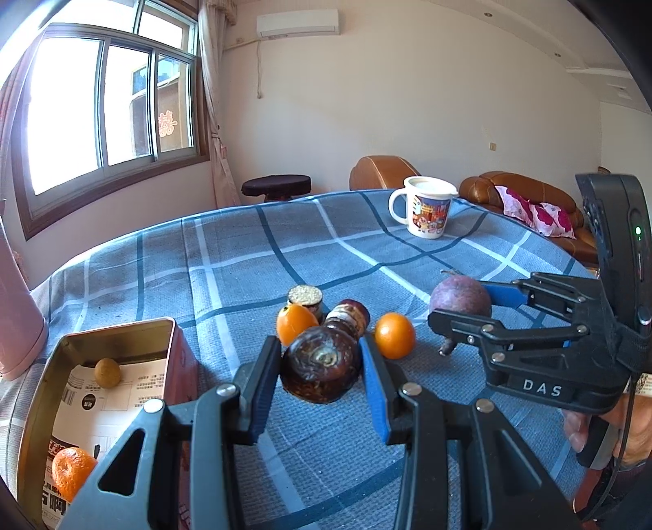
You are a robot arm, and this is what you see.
is the camera less than 51 centimeters away from the surface at <153, 272>
Format: JSON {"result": true}
Give me the depth of the surface at <466, 421>. Measure in cm. Format: JSON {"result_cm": 6.1}
checking depth order, the surface at <232, 226> or the surface at <119, 188> nearer the camera? Format: JSON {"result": "surface at <232, 226>"}
Depth of the surface at <395, 433> from the viewer (cm)? Format: JSON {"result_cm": 6.3}
How far is the surface at <127, 139> from me, looking through this camera (cm)? Format: JSON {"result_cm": 103.5}
Depth reading at the surface at <371, 476> (cm)? Format: JSON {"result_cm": 11.2}
how far apart the surface at <119, 188> and the surface at <153, 272>
Measure in cm. Format: JSON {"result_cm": 120.5}
